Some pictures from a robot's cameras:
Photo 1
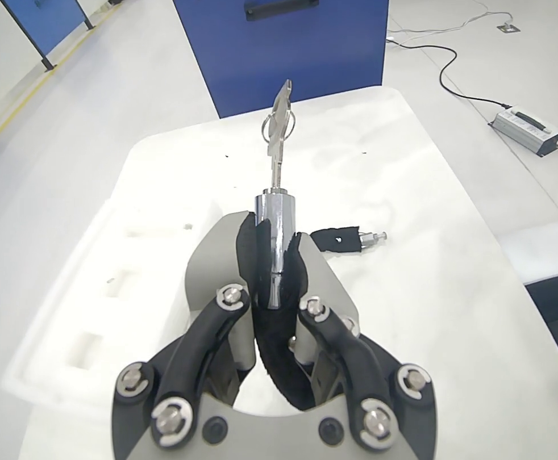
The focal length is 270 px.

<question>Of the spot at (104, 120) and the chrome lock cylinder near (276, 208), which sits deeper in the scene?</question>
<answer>The spot at (104, 120).</answer>
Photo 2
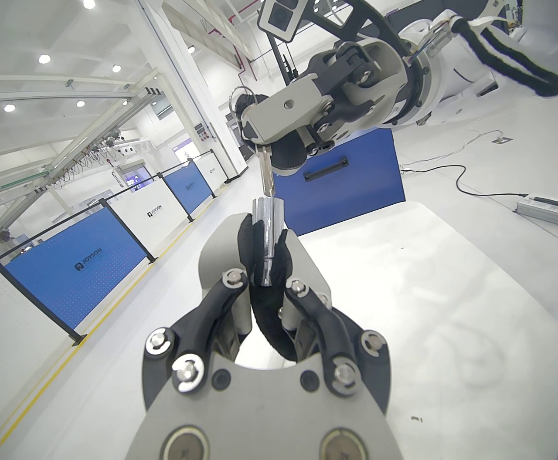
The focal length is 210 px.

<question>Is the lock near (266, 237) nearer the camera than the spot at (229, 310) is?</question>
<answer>No.</answer>
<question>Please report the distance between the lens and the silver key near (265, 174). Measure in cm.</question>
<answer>About 13.5 cm.</answer>
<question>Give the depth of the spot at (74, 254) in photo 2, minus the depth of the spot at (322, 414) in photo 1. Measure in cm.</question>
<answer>243.1 cm.</answer>
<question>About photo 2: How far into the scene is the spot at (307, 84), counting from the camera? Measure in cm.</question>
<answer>About 11.8 cm.</answer>
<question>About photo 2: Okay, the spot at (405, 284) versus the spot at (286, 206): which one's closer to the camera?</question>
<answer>The spot at (405, 284).</answer>
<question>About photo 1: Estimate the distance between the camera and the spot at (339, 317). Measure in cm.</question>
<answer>About 8.6 cm.</answer>
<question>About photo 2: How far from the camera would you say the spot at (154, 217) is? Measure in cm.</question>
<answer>About 372.5 cm.</answer>
